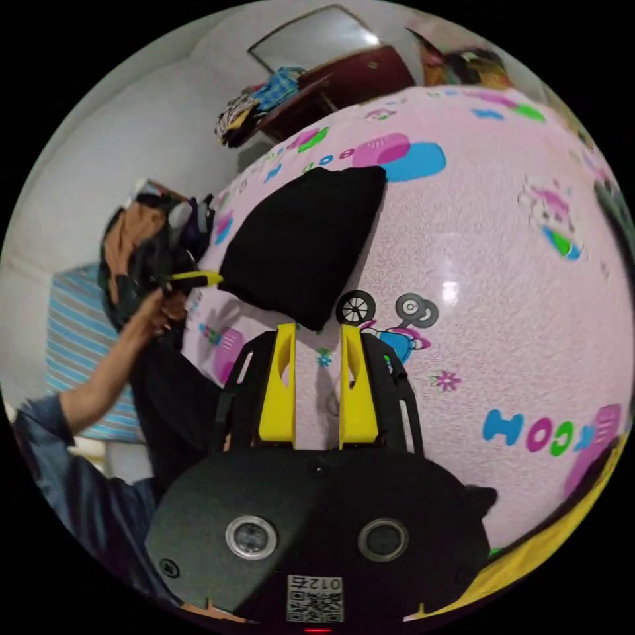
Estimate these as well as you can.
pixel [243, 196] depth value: 71.7 cm.
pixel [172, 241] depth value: 70.4 cm.
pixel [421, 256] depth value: 21.9 cm.
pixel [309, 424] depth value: 26.2 cm.
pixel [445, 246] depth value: 19.9 cm.
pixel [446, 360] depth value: 17.9 cm.
